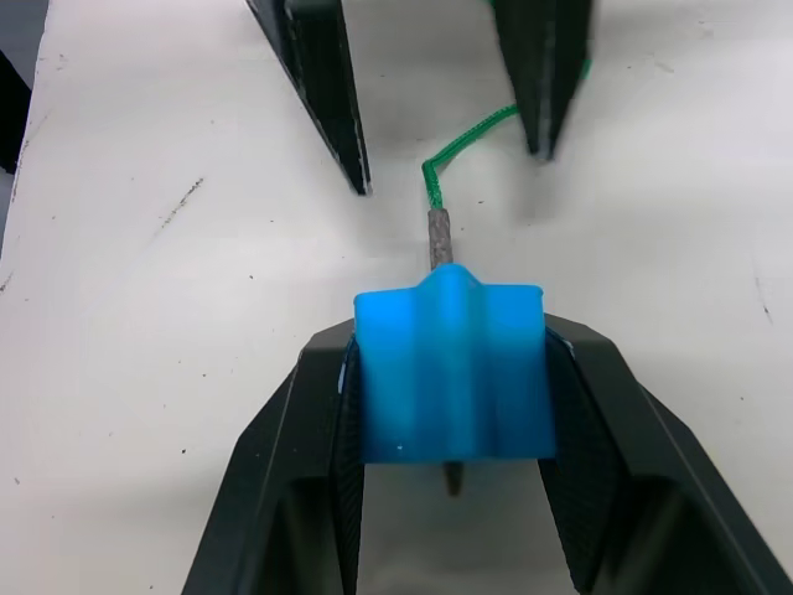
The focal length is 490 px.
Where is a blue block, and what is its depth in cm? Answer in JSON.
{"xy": [452, 346], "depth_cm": 7.4}
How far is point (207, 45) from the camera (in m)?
0.14
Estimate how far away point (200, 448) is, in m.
0.10
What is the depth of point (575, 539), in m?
0.07
